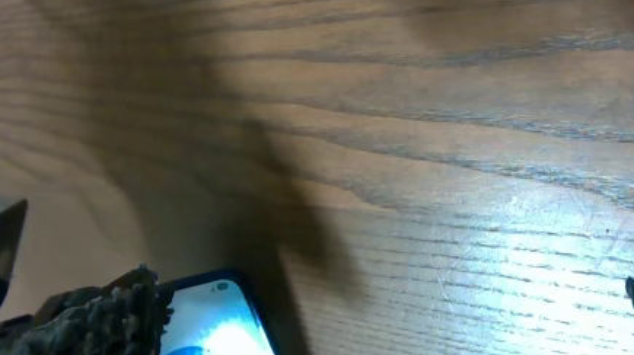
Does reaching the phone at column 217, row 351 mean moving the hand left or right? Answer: Left.
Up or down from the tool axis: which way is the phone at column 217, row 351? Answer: Down.
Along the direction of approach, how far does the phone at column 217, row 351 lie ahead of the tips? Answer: ~6.3 centimeters.
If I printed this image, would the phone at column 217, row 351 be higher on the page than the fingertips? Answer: No.
